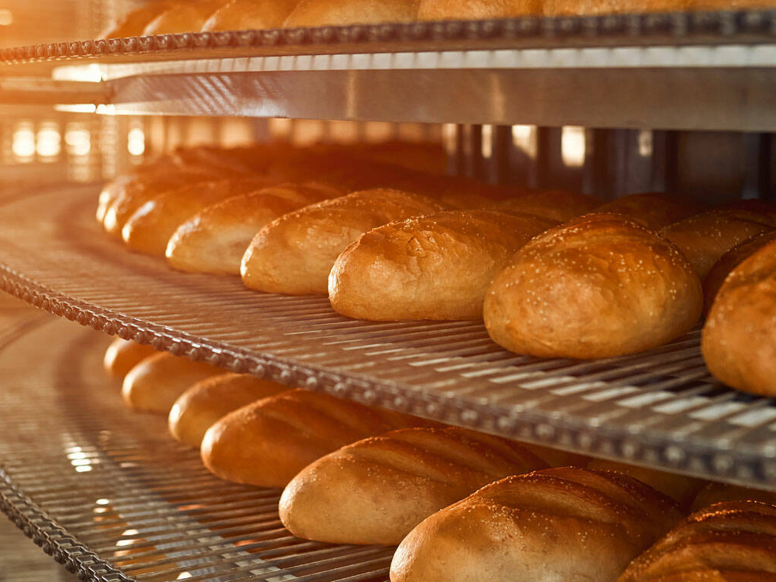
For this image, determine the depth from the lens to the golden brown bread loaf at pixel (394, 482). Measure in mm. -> 1028 millimetres.
